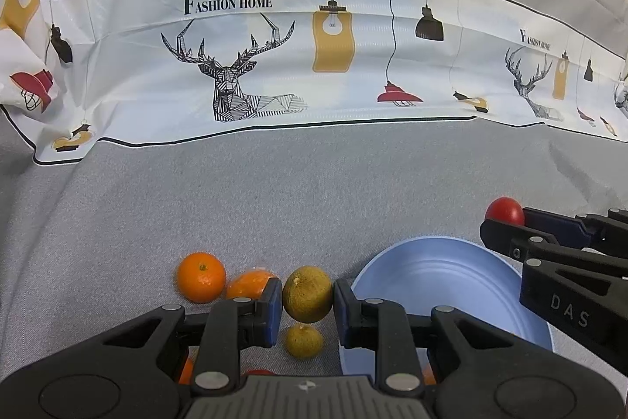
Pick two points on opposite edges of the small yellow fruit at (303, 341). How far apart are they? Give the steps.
Physical size: about 2.8 cm
Edge pixels: (284, 341), (323, 341)
Size in the image = 323 - 284 = 39 px
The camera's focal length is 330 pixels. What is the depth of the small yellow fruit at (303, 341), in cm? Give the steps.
Distance from the camera = focal length * physical size / size in the image = 330 * 2.8 / 39 = 23.7 cm
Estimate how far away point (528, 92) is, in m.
0.591
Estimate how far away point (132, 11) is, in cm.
33.9
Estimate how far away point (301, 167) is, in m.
0.354
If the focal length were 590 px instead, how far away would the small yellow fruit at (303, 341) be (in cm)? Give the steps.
Distance from the camera = focal length * physical size / size in the image = 590 * 2.8 / 39 = 42.4 cm
